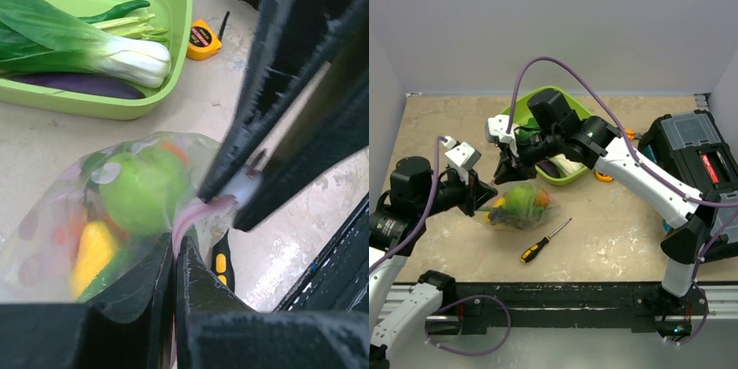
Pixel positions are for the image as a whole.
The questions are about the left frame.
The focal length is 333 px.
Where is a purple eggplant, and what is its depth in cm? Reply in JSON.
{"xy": [80, 84], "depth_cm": 40.8}
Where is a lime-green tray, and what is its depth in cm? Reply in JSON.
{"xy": [96, 108], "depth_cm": 39.4}
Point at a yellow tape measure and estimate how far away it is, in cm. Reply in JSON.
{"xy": [203, 39], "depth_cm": 50.8}
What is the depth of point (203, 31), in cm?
51.3
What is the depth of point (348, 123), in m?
0.075
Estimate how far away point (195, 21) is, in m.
0.541
